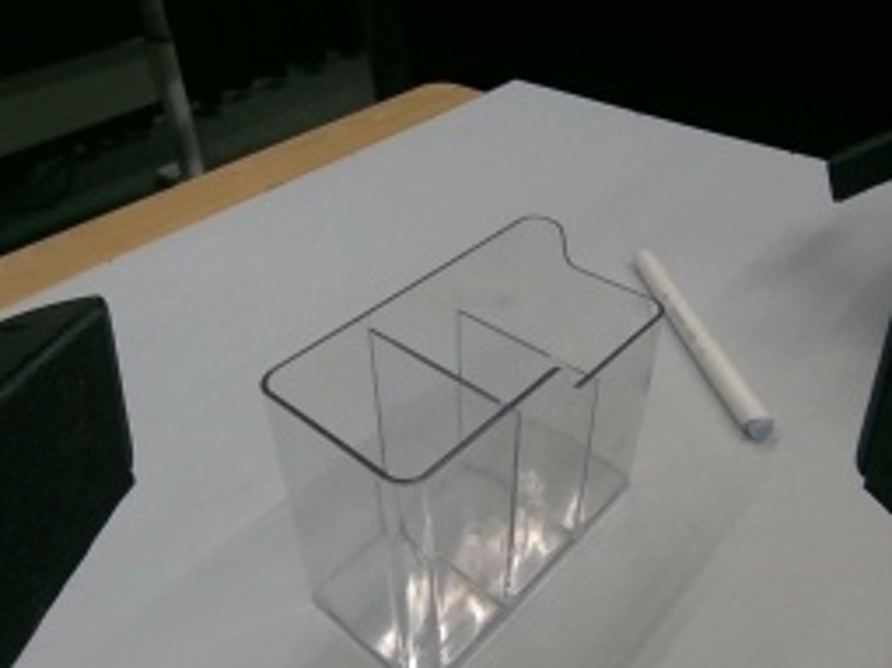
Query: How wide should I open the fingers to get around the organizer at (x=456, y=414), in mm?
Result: about 147 mm
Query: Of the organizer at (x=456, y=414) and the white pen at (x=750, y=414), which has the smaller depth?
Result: the organizer
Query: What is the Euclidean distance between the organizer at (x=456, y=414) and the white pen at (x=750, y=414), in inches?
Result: about 6.4 in
